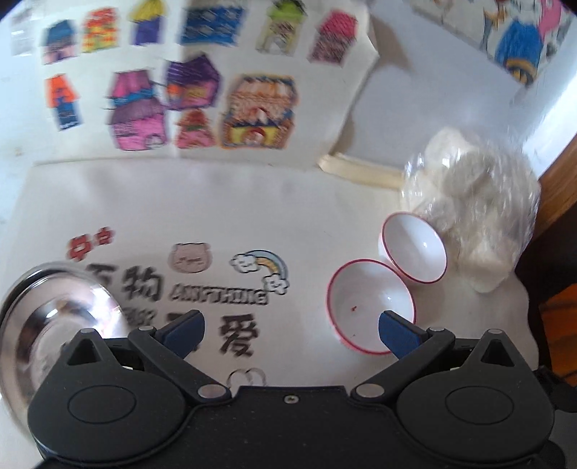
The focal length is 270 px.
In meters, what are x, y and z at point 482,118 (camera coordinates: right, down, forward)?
(0.268, -0.182, 0.274)

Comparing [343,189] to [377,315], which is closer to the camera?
[377,315]

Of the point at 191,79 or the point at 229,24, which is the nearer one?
the point at 229,24

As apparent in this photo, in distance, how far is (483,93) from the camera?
0.239m

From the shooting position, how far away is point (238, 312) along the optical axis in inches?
8.91

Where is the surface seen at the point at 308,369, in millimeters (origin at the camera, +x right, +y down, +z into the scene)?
(15, 103, 214)

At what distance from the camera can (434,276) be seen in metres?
0.260

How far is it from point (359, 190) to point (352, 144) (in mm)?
60

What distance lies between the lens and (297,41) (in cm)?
19.7

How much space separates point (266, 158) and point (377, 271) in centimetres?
18.5

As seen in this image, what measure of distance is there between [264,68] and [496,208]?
28.7 centimetres

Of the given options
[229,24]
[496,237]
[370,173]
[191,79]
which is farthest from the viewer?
[370,173]

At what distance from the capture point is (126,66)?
182 mm

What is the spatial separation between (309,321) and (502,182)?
0.254m

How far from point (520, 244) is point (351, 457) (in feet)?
1.099

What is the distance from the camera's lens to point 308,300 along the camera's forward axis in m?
0.247

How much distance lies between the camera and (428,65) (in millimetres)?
217

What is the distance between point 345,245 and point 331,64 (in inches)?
7.61

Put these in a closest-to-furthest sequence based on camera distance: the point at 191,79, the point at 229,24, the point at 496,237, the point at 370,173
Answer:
the point at 229,24 → the point at 191,79 → the point at 496,237 → the point at 370,173

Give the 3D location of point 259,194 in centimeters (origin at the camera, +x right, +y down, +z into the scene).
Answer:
(-3.5, -6.0, 29.4)

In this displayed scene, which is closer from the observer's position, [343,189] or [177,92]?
[177,92]

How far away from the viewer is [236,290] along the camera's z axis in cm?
23.6

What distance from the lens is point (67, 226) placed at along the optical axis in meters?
0.218
